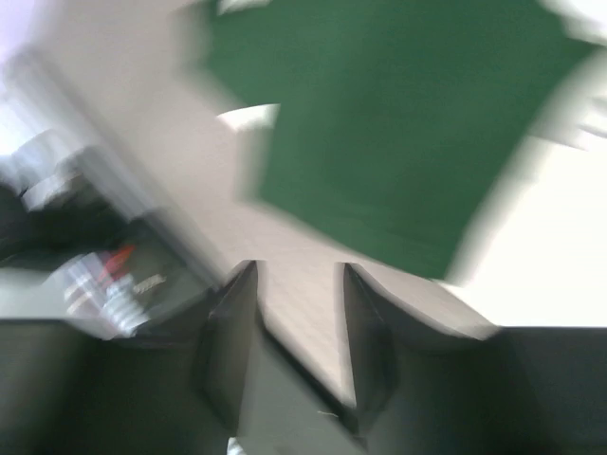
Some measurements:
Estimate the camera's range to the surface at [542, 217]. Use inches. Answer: 8.5
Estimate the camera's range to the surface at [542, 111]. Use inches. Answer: 8.3
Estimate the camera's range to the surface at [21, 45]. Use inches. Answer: 17.8
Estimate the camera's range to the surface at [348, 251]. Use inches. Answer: 10.8
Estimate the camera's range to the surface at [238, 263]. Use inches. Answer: 12.7
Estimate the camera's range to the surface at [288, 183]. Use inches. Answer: 11.5
